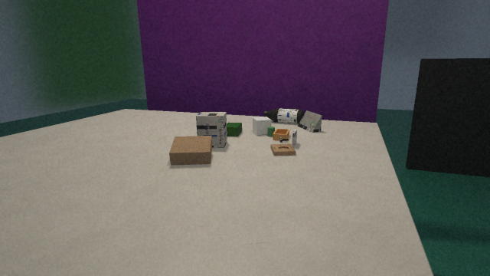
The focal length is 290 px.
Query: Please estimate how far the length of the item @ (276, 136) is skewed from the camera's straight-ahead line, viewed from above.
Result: 16°
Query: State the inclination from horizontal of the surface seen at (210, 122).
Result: 90°
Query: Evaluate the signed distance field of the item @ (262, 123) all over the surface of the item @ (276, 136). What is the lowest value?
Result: 1.7 centimetres
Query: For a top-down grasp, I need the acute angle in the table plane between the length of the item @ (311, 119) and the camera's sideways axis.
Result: 73°
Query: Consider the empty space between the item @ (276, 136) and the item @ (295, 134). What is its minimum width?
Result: 3.0 centimetres
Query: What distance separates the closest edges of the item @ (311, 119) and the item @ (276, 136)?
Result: 8.7 centimetres
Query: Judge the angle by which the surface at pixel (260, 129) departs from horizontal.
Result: 90°
